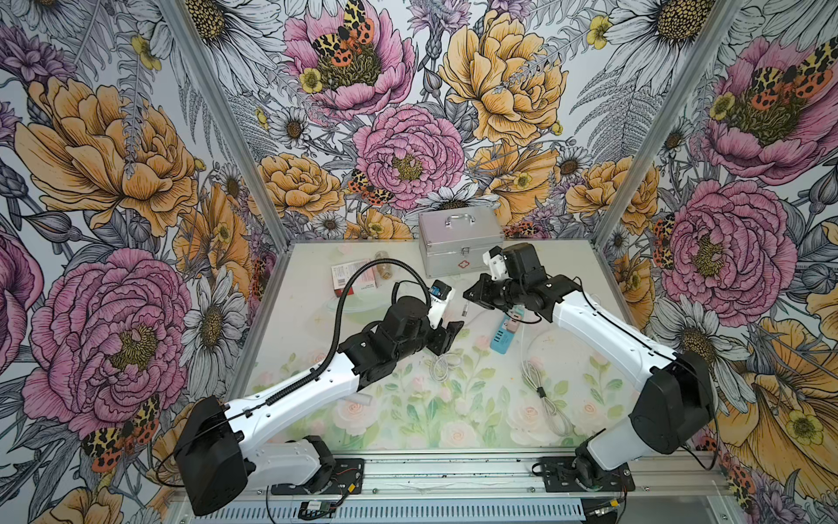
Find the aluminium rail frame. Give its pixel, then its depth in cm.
(430, 490), 74.3 cm
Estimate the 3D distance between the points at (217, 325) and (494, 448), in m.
0.785
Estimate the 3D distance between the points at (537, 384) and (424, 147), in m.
0.743
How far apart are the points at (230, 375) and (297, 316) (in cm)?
24.0
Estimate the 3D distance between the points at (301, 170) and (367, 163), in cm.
21.1
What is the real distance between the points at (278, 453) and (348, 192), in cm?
79.6
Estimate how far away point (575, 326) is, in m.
0.558
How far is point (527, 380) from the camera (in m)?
0.892
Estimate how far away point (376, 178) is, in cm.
107.3
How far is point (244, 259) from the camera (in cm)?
102.0
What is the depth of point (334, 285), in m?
1.058
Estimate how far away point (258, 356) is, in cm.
96.0
